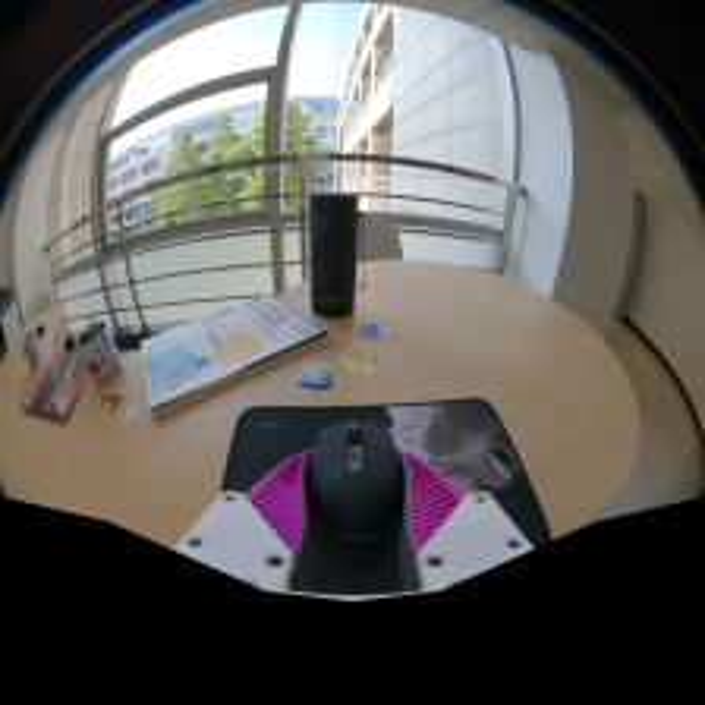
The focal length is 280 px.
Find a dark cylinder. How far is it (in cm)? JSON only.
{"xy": [335, 215], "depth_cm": 38.6}
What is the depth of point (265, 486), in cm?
10.5
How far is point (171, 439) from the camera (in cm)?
25.2
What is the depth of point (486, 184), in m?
1.473
